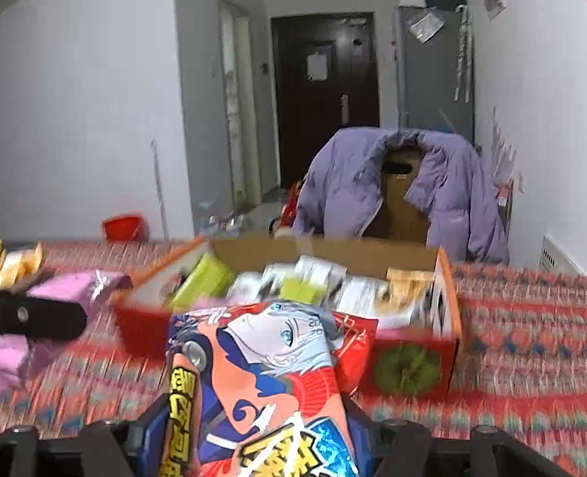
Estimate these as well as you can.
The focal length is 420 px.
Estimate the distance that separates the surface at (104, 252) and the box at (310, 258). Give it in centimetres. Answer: 43.5
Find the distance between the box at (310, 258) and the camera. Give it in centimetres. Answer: 55.9
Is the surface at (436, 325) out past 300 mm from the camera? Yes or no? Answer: Yes
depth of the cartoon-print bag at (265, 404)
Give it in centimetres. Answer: 11.6
